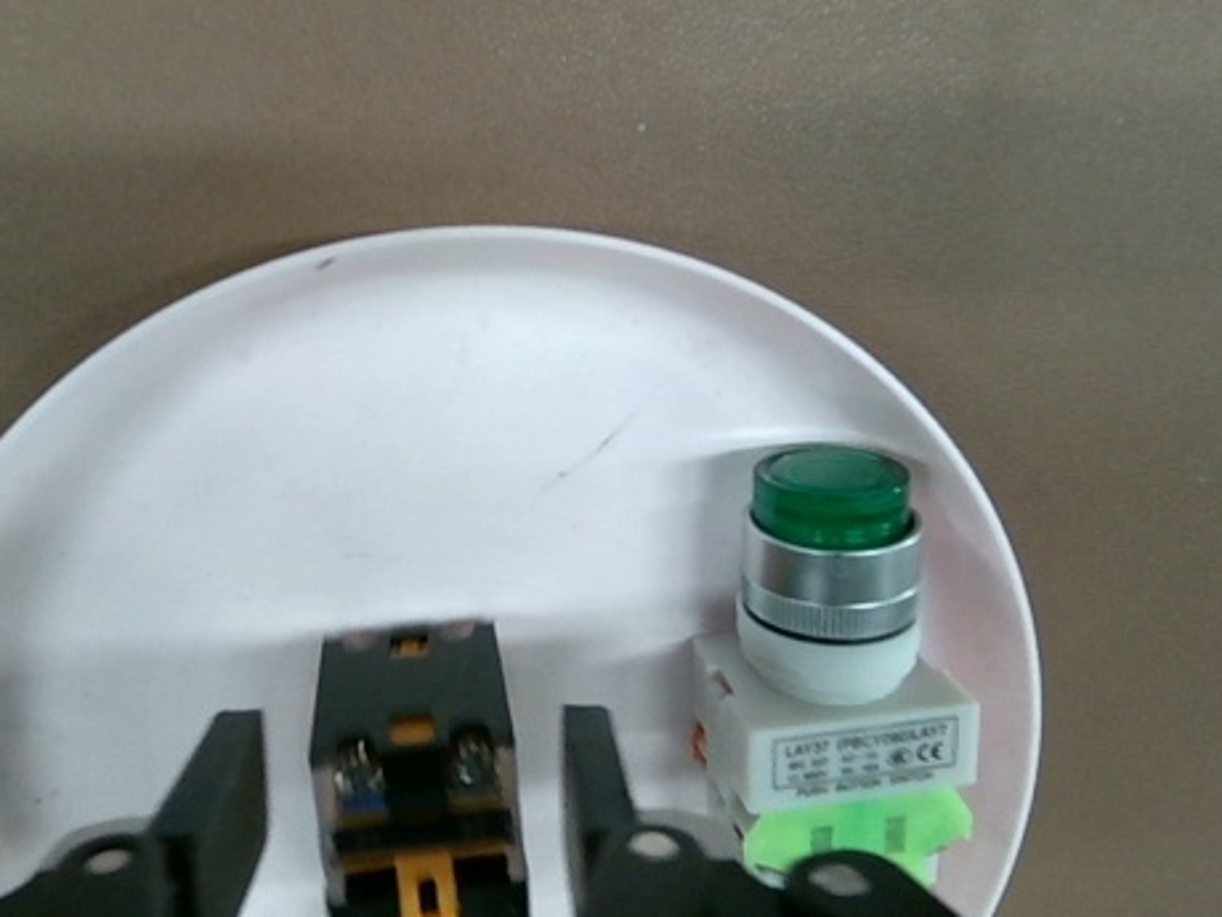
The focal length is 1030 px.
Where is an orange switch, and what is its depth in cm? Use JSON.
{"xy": [418, 790], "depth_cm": 14.8}
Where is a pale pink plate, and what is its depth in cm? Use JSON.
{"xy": [418, 418], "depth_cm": 16.2}
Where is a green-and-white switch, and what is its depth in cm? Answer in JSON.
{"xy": [832, 631], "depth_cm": 15.1}
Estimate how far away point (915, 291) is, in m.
0.167
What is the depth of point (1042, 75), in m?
0.160
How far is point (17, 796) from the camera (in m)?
0.171
